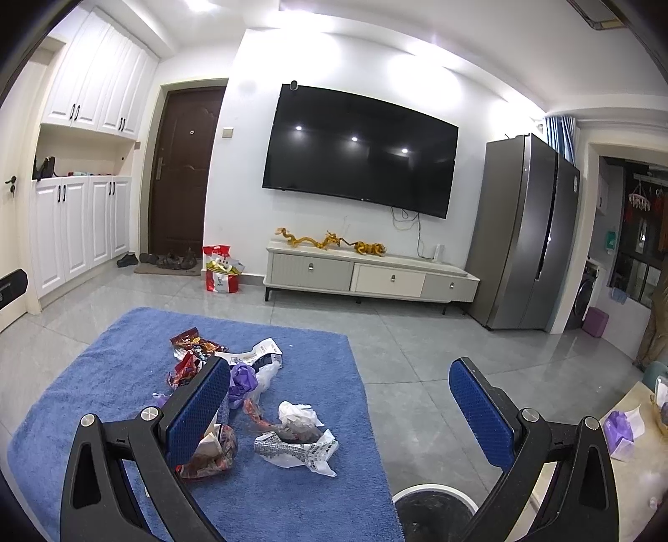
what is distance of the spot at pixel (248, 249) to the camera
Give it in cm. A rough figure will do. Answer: 199
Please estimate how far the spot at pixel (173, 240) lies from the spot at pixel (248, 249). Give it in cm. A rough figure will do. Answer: 123
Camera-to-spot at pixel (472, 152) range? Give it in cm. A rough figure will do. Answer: 198
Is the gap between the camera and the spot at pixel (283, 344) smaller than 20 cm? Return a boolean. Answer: false
